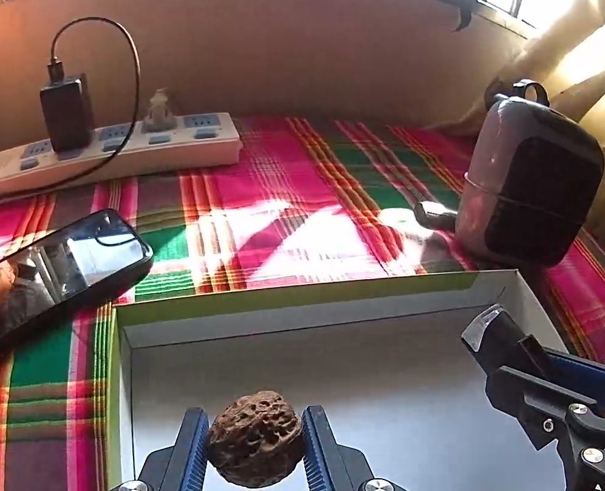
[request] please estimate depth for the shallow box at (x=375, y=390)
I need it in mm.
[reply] 177 millimeters
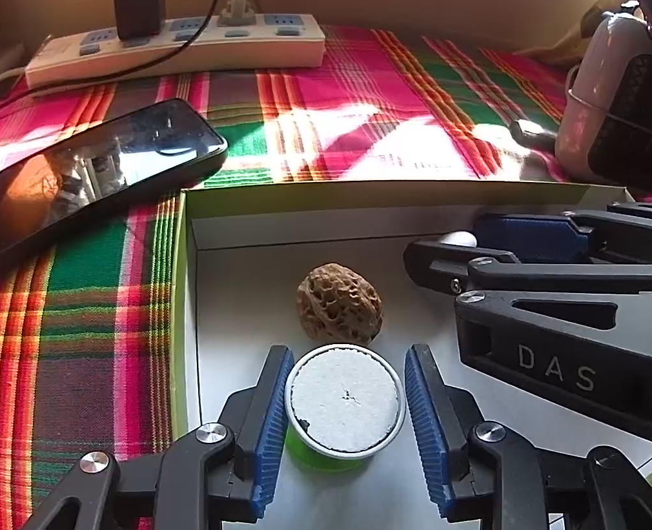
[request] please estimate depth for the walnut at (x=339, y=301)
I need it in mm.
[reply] 129 millimeters
